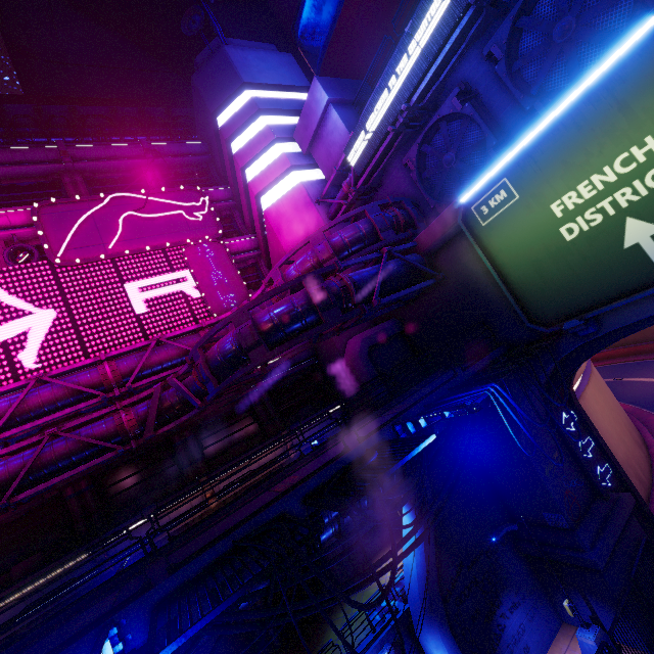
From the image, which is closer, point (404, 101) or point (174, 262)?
point (404, 101)

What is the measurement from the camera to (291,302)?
38.7 ft

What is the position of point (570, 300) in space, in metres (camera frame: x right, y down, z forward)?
(7.88, -0.84, 10.58)

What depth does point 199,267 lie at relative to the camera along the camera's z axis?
2130cm

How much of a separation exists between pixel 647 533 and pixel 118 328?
1119 inches

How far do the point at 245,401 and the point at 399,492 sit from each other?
41.2ft

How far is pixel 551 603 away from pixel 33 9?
69720 millimetres

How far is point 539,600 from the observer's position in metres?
15.2

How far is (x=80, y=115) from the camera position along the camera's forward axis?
29.5m

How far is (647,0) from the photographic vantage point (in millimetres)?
9094

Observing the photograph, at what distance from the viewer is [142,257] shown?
2011 cm

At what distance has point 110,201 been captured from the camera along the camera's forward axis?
2059 cm

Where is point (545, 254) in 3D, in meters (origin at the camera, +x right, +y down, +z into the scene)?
(7.16, -2.36, 10.73)

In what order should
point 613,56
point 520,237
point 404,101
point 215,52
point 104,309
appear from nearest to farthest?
point 613,56
point 520,237
point 404,101
point 104,309
point 215,52

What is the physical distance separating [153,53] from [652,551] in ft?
191

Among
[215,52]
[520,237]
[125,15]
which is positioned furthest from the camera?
[125,15]

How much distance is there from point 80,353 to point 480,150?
21595 millimetres

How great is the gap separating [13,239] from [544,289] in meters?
27.3

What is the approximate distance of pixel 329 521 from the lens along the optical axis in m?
9.30

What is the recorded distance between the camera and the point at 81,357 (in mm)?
16828

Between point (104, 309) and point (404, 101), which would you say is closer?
point (404, 101)

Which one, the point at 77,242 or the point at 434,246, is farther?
the point at 77,242

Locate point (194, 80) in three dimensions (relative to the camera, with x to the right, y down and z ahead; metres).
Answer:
(-10.07, -18.77, 24.88)
